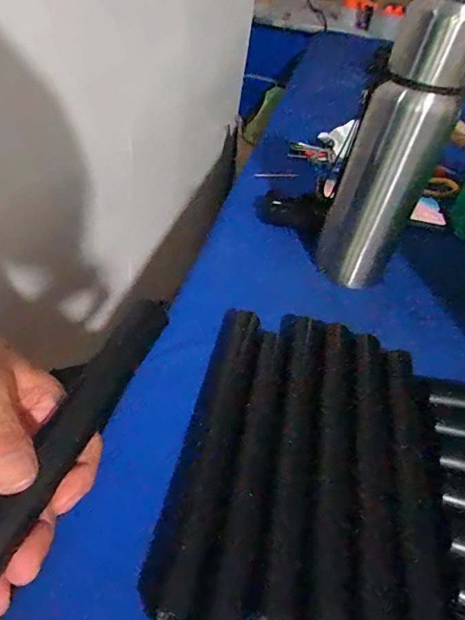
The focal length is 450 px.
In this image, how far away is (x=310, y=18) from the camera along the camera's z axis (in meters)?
1.406

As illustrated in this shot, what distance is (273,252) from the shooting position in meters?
0.524

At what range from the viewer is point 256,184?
1.849 ft

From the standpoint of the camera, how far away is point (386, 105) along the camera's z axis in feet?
1.148

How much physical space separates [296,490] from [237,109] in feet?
3.879

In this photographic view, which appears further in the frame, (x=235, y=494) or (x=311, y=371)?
(x=311, y=371)

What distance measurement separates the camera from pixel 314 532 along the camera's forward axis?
27.4 centimetres

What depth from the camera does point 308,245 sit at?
1.613 ft

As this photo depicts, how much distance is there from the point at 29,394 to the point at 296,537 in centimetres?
17.5

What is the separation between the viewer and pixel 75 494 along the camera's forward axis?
21.6 centimetres

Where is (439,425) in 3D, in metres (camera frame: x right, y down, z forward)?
(0.147, 0.082, 0.335)

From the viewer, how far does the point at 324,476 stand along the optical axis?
29.5 cm

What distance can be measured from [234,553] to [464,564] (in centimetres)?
12.8

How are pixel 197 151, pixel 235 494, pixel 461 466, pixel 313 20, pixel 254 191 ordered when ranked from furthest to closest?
pixel 313 20 > pixel 197 151 > pixel 254 191 > pixel 461 466 > pixel 235 494

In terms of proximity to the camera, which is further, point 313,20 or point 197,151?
point 313,20

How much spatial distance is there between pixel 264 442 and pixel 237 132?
1.079m

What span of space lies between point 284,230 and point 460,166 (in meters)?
0.193

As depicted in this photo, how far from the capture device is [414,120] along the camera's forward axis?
0.339 meters

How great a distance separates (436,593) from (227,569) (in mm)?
112

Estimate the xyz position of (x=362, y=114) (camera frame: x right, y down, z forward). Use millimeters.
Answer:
(105, -158, 363)

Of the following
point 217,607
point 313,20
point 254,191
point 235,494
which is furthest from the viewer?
point 313,20

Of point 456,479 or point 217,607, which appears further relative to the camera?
point 456,479

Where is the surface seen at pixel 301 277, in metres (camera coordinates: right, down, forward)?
(0.076, -0.038, 0.509)
